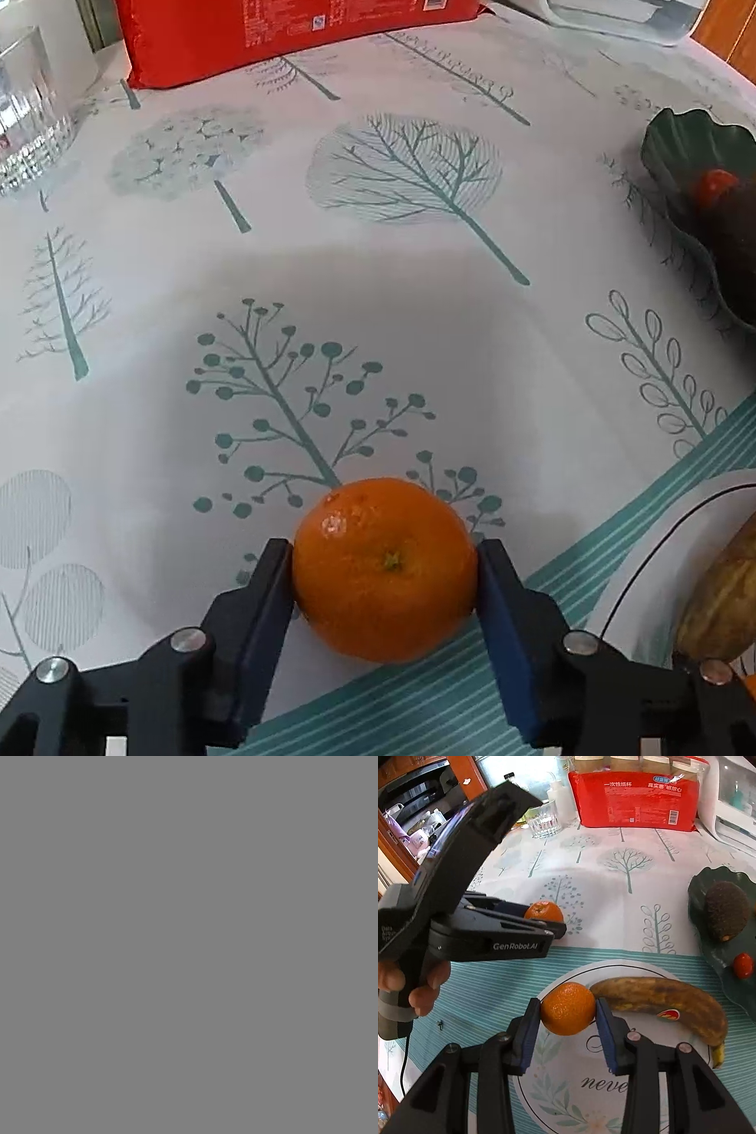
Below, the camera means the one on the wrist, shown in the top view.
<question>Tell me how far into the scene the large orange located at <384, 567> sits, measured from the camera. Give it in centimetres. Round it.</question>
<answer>9 centimetres</answer>
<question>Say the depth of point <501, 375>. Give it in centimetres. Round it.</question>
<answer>16 centimetres</answer>
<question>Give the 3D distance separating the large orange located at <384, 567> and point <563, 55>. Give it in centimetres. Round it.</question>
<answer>39 centimetres</answer>
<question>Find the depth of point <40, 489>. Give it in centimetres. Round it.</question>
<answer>13 centimetres</answer>
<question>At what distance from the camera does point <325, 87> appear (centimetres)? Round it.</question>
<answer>24 centimetres</answer>
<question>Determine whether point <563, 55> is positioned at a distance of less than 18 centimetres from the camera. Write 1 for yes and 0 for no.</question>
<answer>0</answer>
